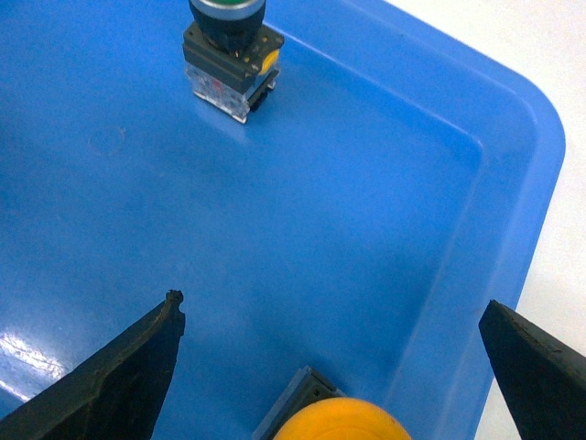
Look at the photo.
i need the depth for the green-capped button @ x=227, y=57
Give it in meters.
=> 0.151 m.
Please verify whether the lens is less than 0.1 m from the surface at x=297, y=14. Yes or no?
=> No.
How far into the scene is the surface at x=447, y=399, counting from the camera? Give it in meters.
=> 0.134 m.
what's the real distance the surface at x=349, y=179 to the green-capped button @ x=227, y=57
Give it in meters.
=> 0.079 m.
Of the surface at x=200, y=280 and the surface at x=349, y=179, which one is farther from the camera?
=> The surface at x=349, y=179.
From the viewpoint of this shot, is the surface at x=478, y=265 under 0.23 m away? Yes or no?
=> Yes.
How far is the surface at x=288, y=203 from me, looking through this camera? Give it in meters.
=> 0.177 m.
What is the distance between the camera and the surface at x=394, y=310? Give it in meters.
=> 0.168 m.
